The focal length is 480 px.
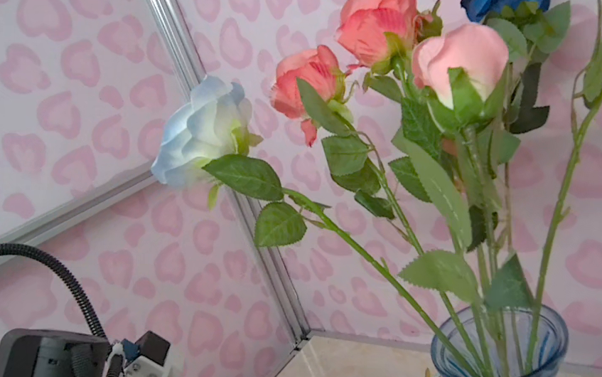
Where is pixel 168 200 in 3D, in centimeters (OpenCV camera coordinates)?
(-22.2, 2.2, 81.2)

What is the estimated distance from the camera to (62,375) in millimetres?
332

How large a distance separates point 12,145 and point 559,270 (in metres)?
0.733

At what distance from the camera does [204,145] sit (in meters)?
0.335

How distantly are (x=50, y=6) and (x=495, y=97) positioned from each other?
26.42 inches

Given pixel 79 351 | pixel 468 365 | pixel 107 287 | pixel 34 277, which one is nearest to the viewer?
pixel 79 351

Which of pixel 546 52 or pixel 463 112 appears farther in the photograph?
pixel 546 52

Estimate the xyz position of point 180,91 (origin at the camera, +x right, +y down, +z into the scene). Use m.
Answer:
(-0.207, -0.154, 0.847)

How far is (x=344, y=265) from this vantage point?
2.704 ft

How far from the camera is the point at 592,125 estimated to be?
1.634 ft

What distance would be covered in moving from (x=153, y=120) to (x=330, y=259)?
374 mm

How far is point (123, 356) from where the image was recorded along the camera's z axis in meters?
0.428

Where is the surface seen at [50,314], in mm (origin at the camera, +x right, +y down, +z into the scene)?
(-351, 169, 676)

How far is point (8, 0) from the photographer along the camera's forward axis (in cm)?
68.0

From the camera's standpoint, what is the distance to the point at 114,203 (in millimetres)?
750

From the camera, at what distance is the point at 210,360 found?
2.741 feet

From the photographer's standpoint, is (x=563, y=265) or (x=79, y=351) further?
(x=563, y=265)

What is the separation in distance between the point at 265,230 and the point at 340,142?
11.2 centimetres

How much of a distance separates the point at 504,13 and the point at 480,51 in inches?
6.42

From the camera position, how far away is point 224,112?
34.1cm

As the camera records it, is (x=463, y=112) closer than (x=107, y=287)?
Yes

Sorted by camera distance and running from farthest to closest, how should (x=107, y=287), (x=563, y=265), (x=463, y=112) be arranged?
(x=107, y=287), (x=563, y=265), (x=463, y=112)

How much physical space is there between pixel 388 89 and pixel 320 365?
0.528m
